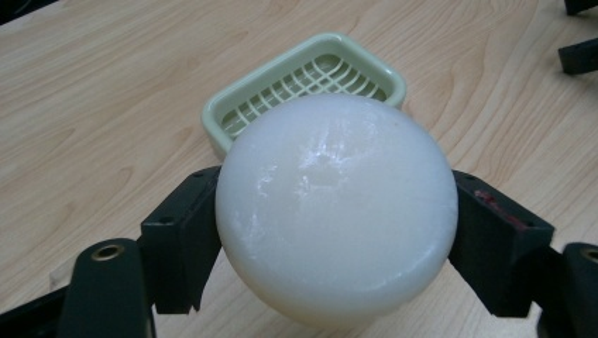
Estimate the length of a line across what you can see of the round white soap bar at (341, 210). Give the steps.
True size ≈ 5.5 cm
Edge pixels: (216, 210), (456, 210)
Apparent size = 456 − 216 = 240 px
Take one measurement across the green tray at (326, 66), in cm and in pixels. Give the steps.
True size ≈ 12.5 cm
Edge pixels: (201, 115), (385, 63)
Apparent size = √((385 − 201)² + (115 − 63)²) = 191 px
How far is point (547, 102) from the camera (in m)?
0.23
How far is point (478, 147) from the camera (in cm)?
21.0
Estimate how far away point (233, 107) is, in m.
0.20
